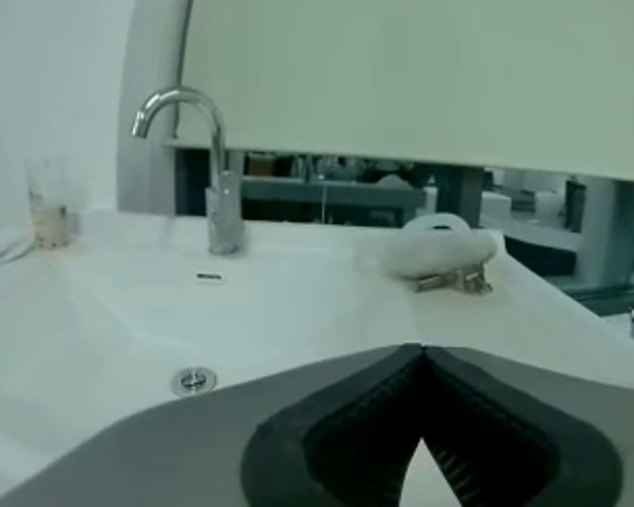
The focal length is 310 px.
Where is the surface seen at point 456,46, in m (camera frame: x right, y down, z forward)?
(0.303, -0.486, 0.578)

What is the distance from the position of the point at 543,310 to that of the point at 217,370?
45.5cm

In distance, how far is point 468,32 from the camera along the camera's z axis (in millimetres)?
561

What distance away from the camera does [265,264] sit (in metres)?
0.527

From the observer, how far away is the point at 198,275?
0.516 m

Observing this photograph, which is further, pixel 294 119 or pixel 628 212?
pixel 628 212

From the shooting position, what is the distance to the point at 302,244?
0.566 meters

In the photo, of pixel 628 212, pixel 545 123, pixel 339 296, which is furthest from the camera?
pixel 628 212

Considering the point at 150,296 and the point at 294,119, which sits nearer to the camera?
the point at 150,296

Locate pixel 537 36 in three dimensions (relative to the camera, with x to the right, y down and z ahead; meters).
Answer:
(0.526, -0.545, 0.529)

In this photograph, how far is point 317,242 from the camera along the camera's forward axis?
0.568 m

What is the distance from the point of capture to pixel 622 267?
3.167 ft

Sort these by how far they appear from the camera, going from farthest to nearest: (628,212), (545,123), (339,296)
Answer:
(628,212) → (545,123) → (339,296)

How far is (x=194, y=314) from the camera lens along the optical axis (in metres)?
0.496

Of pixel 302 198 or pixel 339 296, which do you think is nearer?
pixel 339 296

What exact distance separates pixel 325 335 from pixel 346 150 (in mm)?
438

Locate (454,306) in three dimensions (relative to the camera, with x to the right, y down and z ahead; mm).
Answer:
(181, 78, 401)

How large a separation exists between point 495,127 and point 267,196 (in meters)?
0.966

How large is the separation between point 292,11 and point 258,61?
5.56 inches

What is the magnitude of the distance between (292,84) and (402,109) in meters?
0.262

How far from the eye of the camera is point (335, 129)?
68.5 cm

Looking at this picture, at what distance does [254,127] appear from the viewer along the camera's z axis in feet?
2.331

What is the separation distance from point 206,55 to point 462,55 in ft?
2.023
